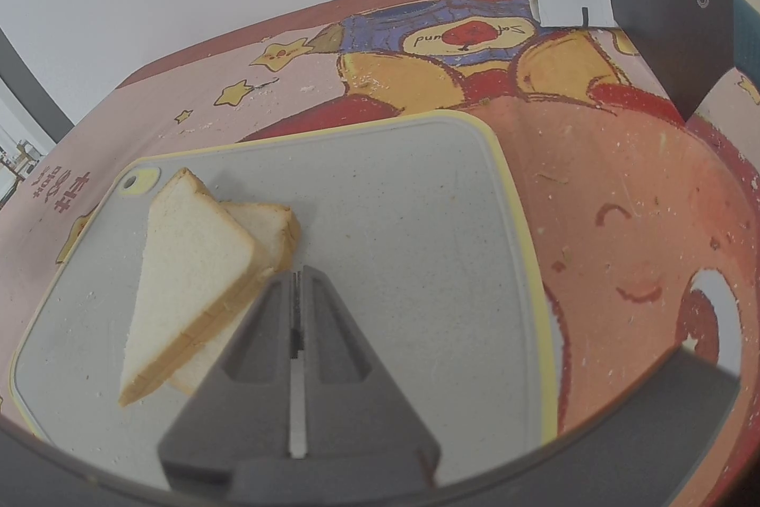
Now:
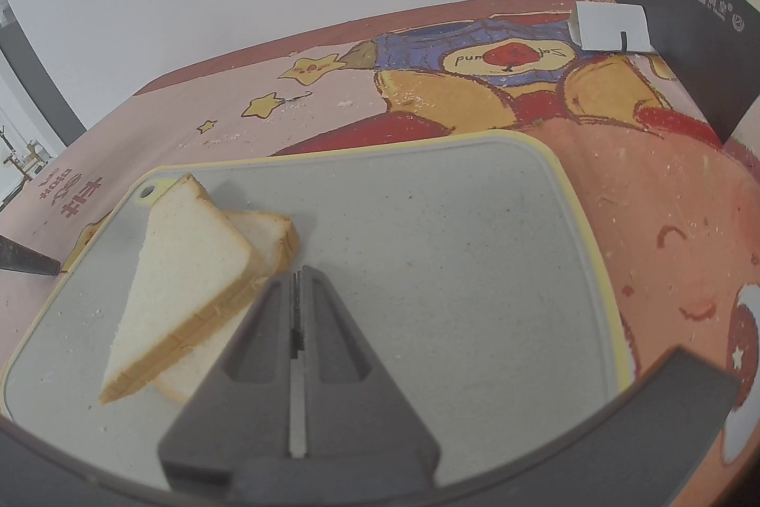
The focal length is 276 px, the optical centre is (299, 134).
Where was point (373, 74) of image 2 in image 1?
[336, 57]
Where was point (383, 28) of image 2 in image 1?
[352, 10]
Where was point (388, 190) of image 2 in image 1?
[335, 169]
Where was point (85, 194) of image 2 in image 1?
[75, 189]
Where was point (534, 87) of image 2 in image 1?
[487, 65]
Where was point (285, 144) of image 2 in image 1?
[251, 130]
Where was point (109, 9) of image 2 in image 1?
[86, 4]
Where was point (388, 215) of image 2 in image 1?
[334, 193]
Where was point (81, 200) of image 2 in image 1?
[72, 196]
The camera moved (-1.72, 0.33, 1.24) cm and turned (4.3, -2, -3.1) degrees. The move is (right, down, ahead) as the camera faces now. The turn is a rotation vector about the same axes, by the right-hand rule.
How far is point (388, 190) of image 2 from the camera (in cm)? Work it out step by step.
Same point in image 1: (335, 169)
Lens distortion: small
Without the rotation = (335, 169) rotated by (-4.3, 2, 3.1) degrees = (343, 193)
Shift in x = 343 - 388 = -45 px
Pixels from centre = 343 - 299 = 44 px
Depth = (focal length * move right - pixels from centre * move ahead) / shift = (276 * (-1.72) - 44 * 1.24) / (-45) = (-474.72 - 54.56) / (-45) = -529.28 / (-45) = 11.8 cm
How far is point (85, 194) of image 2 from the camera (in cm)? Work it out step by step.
Same point in image 1: (75, 189)
Lens distortion: too large to triangulate
Depth ≈ 23.2 cm
